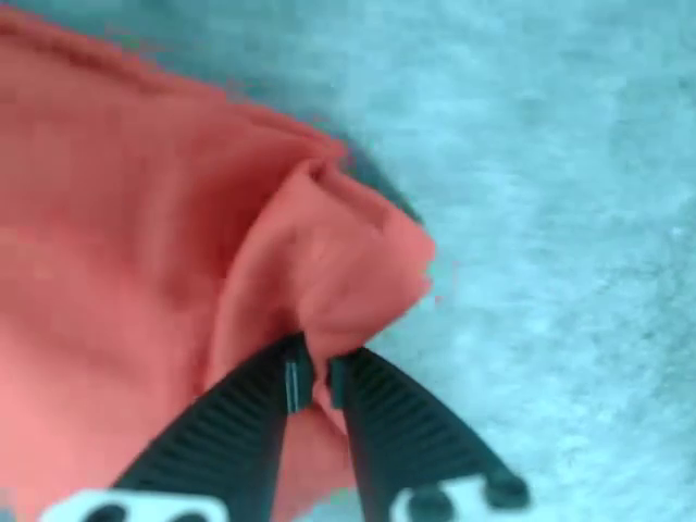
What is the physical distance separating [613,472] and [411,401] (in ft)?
0.40

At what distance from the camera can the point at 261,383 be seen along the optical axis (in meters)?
0.11

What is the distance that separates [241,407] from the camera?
10.1 centimetres

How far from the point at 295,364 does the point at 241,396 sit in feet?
0.06

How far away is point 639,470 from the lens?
176mm

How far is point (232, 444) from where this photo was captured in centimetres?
9.1

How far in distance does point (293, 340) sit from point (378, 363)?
0.02m

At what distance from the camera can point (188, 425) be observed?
9.4 cm

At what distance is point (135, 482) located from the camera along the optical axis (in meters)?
0.08

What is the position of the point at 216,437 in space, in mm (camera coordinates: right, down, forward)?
(-23, 34, 92)

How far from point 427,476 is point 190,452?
0.04 meters

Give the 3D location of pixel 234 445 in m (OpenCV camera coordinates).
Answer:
(-0.019, 0.035, 0.091)

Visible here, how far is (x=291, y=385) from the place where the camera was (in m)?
0.12

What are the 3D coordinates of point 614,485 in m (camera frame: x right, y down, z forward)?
(0.100, 0.083, 0.180)

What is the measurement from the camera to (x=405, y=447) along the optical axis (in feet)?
0.30

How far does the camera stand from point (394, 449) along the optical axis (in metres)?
0.09

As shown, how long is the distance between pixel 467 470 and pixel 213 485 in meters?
0.04
